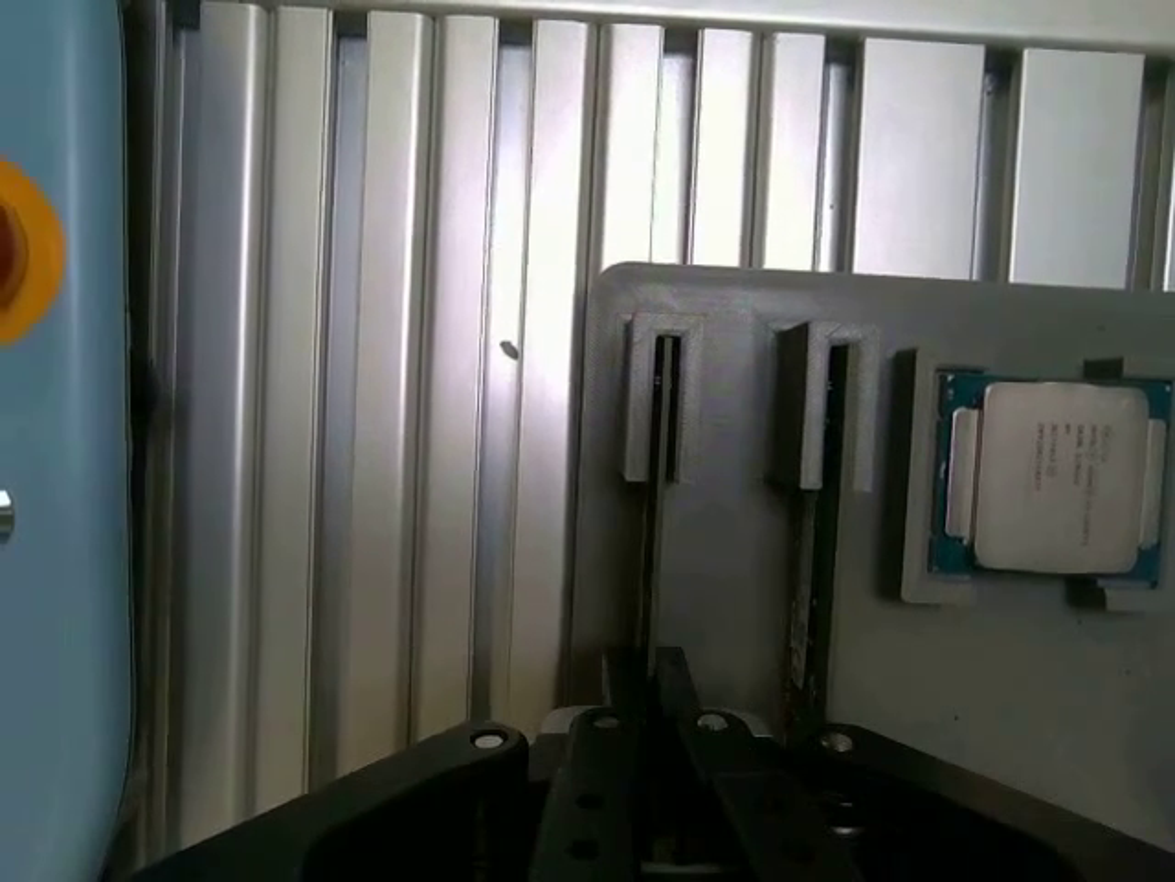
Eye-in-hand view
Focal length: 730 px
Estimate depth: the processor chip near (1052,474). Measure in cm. 16 cm.
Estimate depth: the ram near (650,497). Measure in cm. 16 cm.
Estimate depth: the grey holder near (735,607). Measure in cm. 17 cm.
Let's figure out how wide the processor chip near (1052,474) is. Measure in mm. 50 mm.
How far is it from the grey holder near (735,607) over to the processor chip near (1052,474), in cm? 8 cm.
